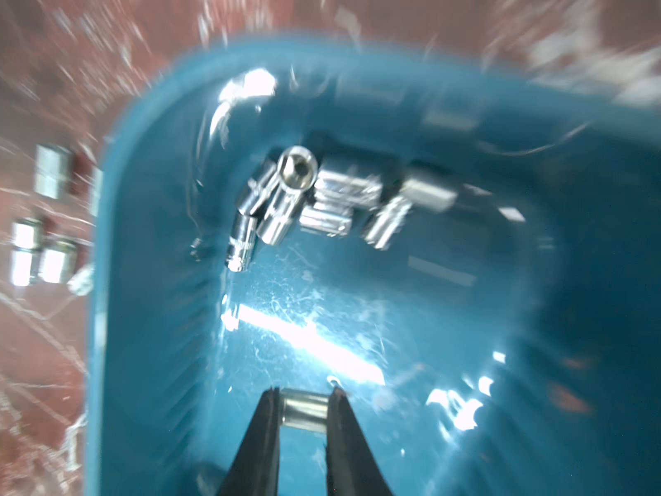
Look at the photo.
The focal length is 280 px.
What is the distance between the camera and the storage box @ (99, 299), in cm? The camera is 7.6 centimeters from the storage box @ (99, 299).
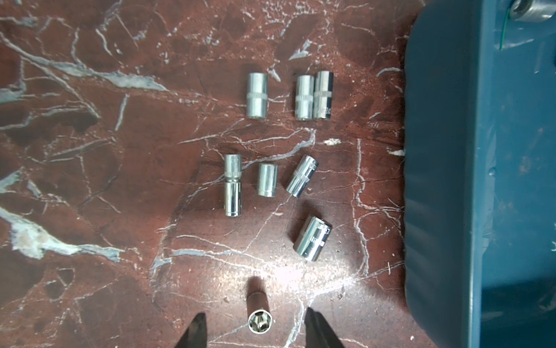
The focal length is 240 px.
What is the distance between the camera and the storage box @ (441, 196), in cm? The camera is 13.2 centimeters from the storage box @ (441, 196).
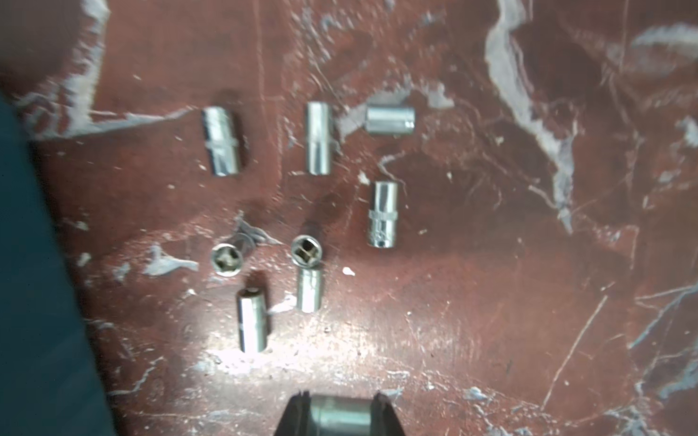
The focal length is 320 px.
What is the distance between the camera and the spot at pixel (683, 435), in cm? The camera is 16.4 centimeters from the spot at pixel (683, 435).
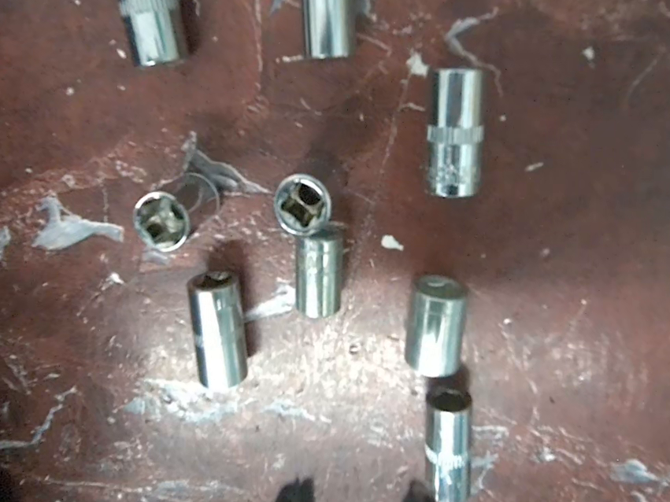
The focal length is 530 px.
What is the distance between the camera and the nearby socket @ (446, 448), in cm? The camera is 13.7 centimeters from the nearby socket @ (446, 448).
